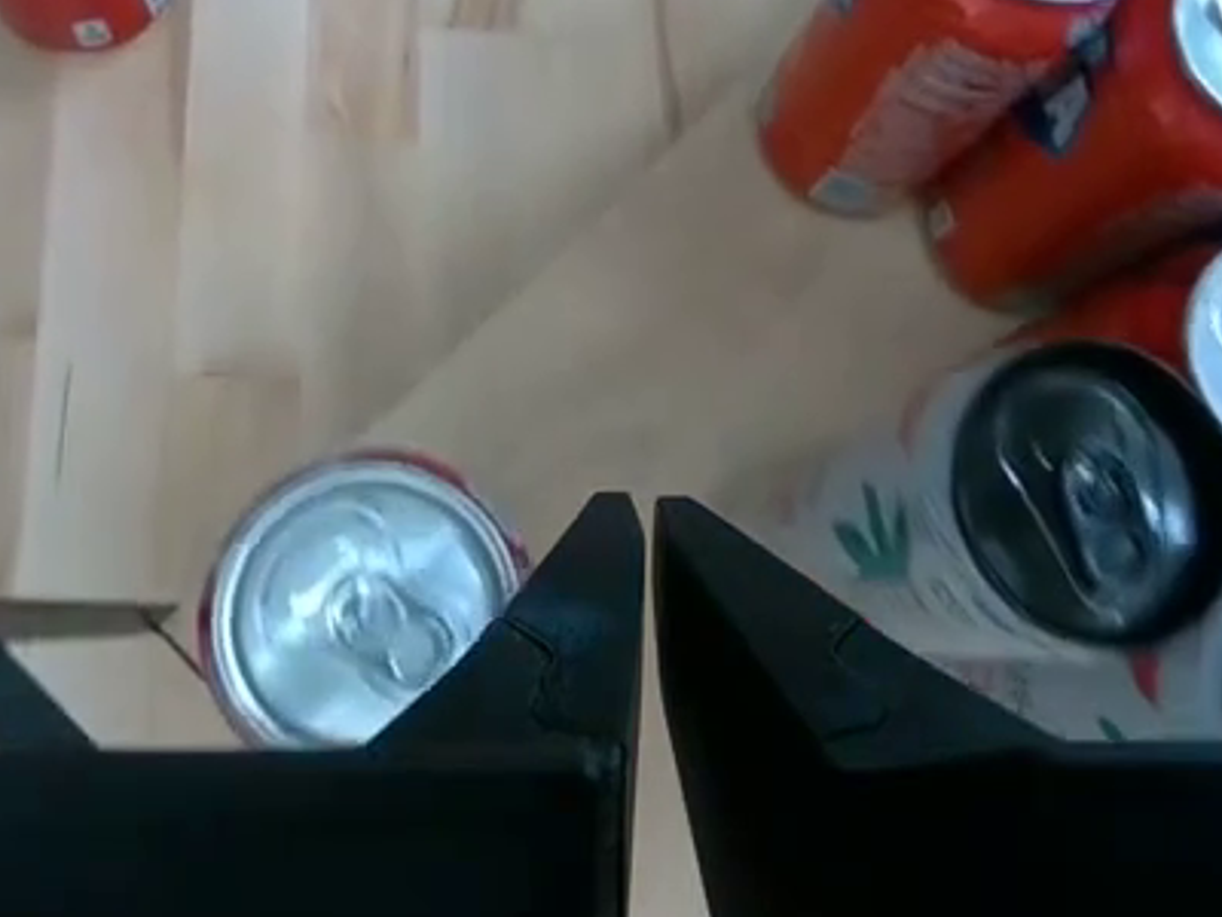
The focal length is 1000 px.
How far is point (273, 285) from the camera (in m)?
0.36
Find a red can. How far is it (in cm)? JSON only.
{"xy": [358, 609], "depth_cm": 17.9}
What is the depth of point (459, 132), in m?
0.39
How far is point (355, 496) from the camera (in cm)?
18.4
